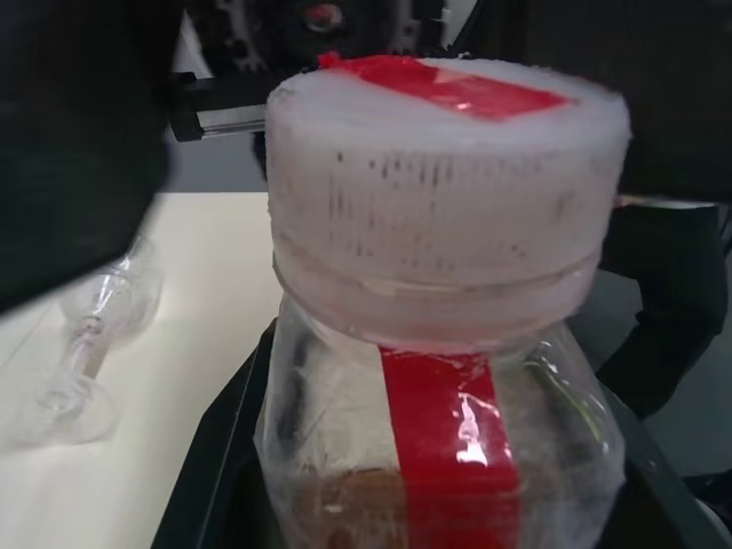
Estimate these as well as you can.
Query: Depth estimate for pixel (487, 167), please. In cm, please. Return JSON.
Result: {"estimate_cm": 7.0}
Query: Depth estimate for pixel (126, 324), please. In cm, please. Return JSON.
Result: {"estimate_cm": 35.0}
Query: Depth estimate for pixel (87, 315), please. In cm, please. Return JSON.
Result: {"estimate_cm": 32.6}
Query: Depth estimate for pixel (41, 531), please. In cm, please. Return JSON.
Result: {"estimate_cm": 24.2}
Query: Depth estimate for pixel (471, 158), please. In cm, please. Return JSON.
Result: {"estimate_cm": 7.0}
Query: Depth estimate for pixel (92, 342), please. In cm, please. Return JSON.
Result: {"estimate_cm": 30.8}
